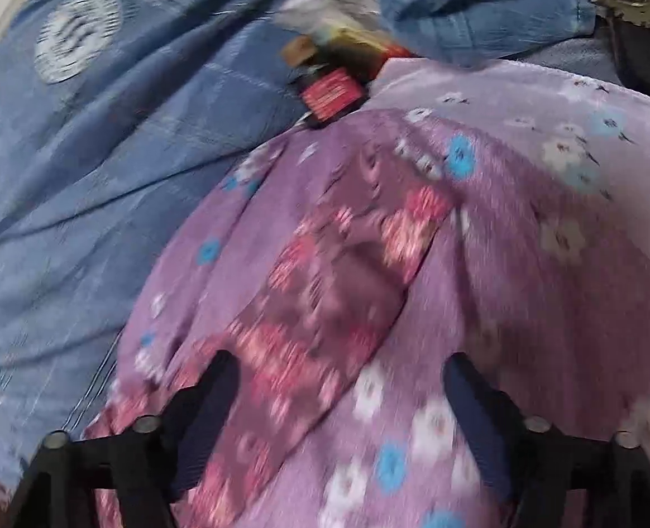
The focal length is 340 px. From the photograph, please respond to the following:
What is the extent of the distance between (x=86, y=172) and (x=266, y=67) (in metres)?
0.224

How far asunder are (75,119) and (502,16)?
0.390m

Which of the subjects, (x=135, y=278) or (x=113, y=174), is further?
(x=135, y=278)

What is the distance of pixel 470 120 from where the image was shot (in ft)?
0.594

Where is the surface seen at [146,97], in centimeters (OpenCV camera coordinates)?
(-18.4, -16.9, 28.9)

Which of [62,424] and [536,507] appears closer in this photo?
[536,507]

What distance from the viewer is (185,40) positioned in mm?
270

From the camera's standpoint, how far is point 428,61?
0.234 m

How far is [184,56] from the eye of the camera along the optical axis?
281 mm

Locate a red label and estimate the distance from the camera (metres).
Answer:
(326, 89), 0.276 metres

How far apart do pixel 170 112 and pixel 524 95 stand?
0.315m

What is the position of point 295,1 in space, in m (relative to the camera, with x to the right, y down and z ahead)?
(-0.033, -0.269, 0.280)

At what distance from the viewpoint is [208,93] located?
0.306 m

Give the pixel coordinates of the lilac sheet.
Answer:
(583, 283)

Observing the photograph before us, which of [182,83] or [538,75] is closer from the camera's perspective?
[538,75]

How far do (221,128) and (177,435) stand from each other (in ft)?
1.038

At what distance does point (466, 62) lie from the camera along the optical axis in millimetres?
202

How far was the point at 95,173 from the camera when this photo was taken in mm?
302

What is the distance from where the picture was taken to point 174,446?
0.069 metres
